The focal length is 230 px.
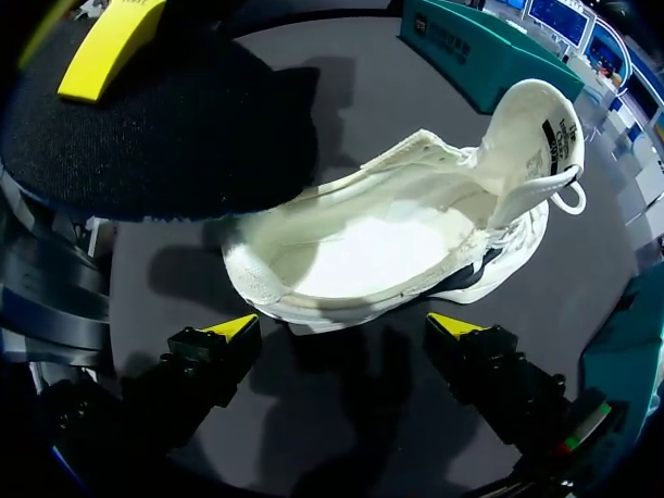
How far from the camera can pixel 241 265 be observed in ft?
0.28

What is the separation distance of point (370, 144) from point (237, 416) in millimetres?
328

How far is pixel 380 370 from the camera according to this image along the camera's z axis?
17.3cm

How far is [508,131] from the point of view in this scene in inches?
3.29

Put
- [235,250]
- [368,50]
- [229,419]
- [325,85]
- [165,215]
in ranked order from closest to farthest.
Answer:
[165,215]
[235,250]
[229,419]
[325,85]
[368,50]

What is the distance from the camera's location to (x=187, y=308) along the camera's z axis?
201 mm

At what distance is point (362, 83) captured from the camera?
0.995ft

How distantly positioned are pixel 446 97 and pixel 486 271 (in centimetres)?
30.8

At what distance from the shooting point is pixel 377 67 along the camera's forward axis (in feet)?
1.06

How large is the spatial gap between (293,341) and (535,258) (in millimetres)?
273

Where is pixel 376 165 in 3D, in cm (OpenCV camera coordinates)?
(2.4, -4.5, 11.9)

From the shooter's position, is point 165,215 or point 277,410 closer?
point 165,215

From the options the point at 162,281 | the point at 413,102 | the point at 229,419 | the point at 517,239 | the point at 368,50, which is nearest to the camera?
the point at 517,239

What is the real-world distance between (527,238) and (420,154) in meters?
0.13

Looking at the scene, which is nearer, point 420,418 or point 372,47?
point 420,418

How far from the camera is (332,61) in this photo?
1.115 ft

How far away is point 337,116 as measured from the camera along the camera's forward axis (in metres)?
0.27

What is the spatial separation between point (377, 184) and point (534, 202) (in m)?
0.09

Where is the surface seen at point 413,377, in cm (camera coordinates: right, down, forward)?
(6.8, 11.2, 16.8)

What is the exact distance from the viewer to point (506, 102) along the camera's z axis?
7.2 centimetres

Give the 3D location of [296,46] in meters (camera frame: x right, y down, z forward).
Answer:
(-0.095, -0.483, 0.389)

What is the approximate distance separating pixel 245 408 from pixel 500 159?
0.28m
